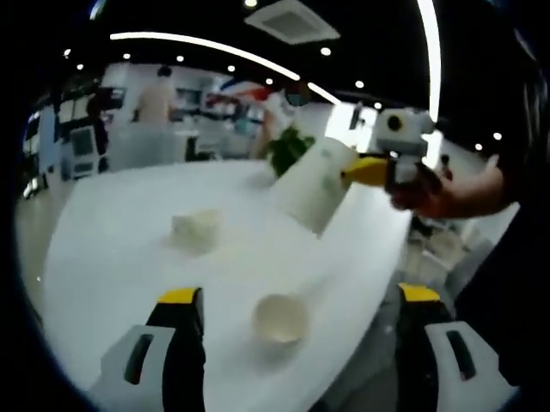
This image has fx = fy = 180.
The camera is separated from the spot at (x=279, y=301) by 8.8 inches.
From where the picture was taken, the spot at (x=373, y=176) is about 6.2 inches away.
From the viewpoint of this photo, the spot at (x=201, y=138) is 95.4 inches away.
